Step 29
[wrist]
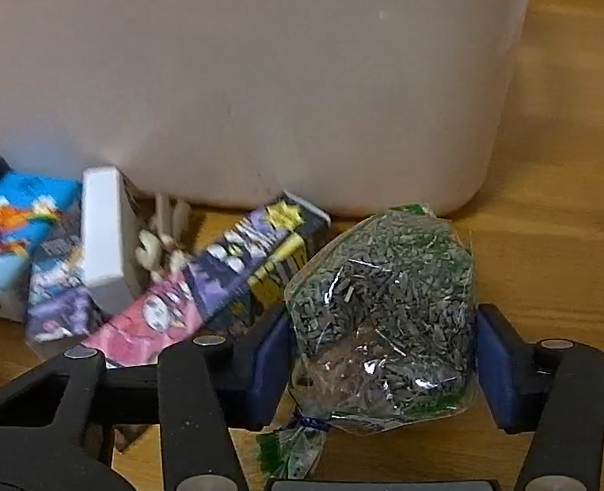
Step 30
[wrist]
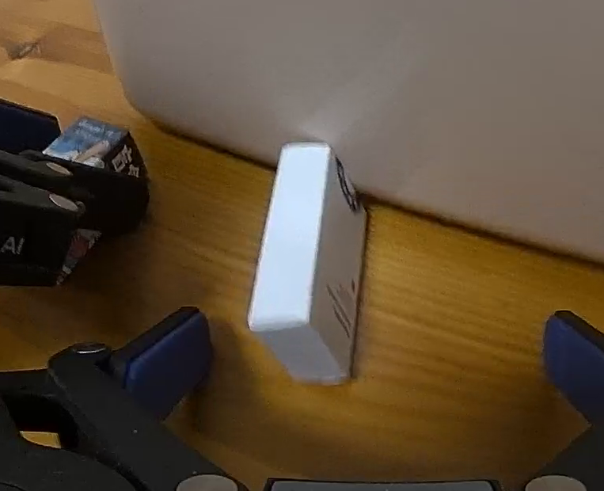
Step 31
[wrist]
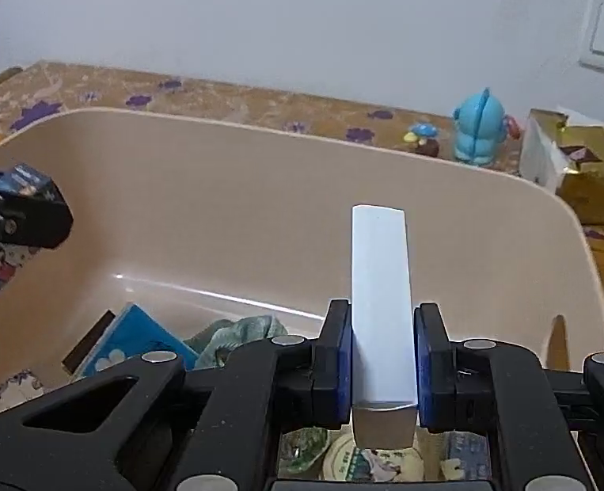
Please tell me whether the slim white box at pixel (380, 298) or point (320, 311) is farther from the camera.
My answer is point (320, 311).
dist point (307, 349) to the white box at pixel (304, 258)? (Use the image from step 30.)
Best guess: 2.2cm.
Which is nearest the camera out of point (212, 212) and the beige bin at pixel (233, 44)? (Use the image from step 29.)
The beige bin at pixel (233, 44) is the nearer one.
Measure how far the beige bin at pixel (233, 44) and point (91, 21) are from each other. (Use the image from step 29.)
About 5.1cm, straight-line.
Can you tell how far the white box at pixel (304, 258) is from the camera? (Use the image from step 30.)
Estimated at 14.3cm.
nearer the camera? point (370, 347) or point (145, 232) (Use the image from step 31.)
I'd say point (370, 347).
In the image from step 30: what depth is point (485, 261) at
It's roughly 17.9cm from the lens.
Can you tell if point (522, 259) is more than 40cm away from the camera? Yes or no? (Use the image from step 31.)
no
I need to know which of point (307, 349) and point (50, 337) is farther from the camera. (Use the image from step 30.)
It's point (50, 337).
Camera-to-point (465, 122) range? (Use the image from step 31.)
52.3cm or so.
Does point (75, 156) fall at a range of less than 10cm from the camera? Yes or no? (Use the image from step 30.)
no
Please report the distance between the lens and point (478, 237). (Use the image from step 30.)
About 18.4cm from the camera.
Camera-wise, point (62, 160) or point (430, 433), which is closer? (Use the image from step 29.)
Point (430, 433) is nearer the lens.
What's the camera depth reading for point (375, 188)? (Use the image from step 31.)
Around 30.8cm.
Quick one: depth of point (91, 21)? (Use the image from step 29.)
Point (91, 21) sits about 18.1cm away.
